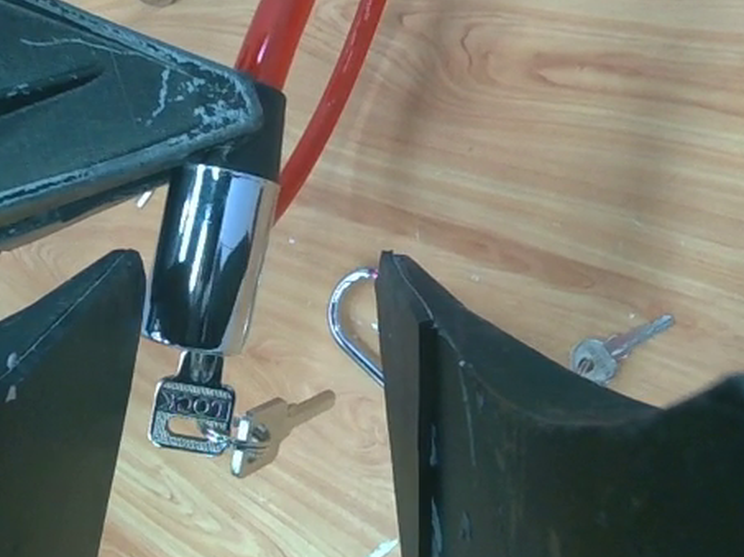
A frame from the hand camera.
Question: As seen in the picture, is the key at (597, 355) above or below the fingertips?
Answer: below

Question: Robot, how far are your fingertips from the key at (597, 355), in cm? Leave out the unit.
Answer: 21.2

